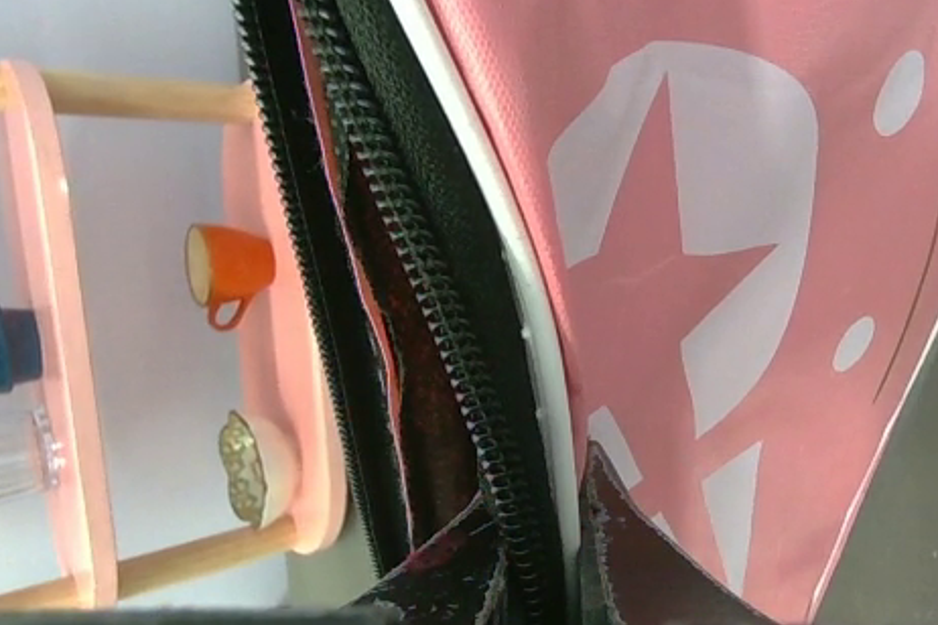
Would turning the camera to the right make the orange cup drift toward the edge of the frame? yes
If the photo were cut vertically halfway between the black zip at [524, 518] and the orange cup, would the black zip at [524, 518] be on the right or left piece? right
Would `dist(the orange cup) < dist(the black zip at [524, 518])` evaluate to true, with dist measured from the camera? no
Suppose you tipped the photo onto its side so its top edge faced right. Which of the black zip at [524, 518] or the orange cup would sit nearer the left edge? the black zip
